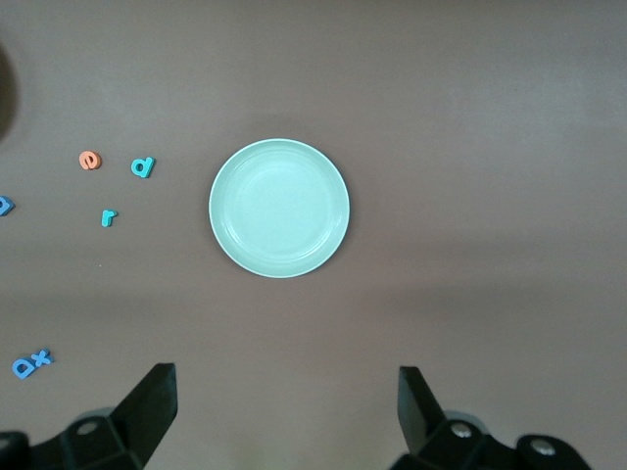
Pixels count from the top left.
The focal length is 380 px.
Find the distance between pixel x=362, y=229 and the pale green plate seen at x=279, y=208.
12.8cm.
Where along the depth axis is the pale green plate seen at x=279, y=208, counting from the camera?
55.9cm.
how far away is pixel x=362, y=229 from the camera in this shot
57.1cm.
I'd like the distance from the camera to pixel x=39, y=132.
53.6cm.
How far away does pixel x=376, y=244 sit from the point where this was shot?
57.5cm.
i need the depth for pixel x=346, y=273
58.3cm.
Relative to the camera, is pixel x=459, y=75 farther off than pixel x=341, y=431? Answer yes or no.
No.
